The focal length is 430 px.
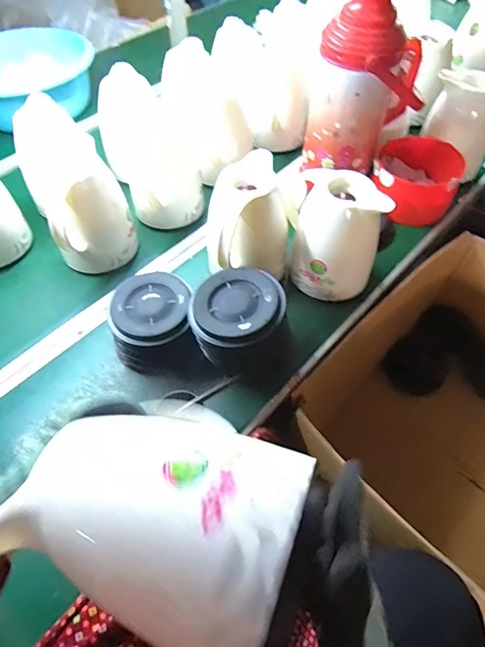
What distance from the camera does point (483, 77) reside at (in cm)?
95.4

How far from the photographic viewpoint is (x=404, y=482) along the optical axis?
108.6cm

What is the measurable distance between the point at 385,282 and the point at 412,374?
16.24 inches

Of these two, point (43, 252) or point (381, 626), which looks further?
point (43, 252)

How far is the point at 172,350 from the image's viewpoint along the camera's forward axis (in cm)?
76.3

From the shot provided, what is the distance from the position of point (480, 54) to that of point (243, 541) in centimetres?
144.2

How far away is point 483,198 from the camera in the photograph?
1366 mm

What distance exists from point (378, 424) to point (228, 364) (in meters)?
0.63

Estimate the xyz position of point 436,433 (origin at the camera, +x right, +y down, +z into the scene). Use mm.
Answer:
(500, 284, 1107)

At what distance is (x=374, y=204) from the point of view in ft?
2.23

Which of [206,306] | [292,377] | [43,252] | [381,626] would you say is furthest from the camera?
[43,252]

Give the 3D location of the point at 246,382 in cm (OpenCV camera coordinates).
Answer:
(0.6, 9.4, 68.8)

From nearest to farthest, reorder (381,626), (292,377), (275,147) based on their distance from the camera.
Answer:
(381,626), (292,377), (275,147)

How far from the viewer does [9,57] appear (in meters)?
1.08

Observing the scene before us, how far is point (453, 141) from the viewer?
0.95 m

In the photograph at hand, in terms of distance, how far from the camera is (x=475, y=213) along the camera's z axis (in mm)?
1391

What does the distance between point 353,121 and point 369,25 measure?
0.16 m

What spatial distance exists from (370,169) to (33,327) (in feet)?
2.68

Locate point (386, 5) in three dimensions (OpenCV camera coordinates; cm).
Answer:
(24.5, -54.1, 73.0)

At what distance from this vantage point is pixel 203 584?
0.24m

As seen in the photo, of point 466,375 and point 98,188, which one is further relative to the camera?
point 466,375

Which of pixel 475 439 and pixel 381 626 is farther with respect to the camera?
pixel 475 439

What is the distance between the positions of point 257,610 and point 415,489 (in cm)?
97.2
